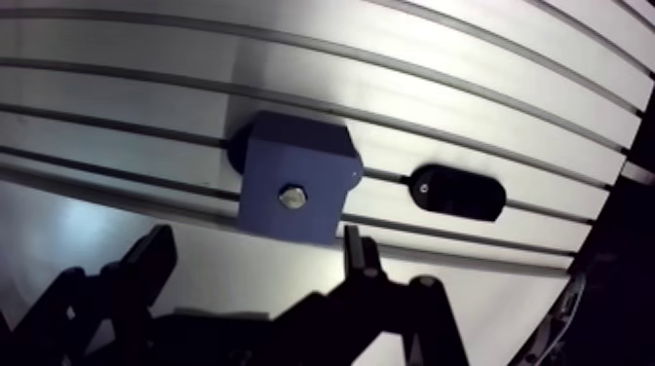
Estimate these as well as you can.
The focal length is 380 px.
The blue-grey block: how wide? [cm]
7.3

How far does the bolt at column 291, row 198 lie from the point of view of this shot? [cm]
26.2

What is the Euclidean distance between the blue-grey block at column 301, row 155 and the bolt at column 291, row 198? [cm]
3.2

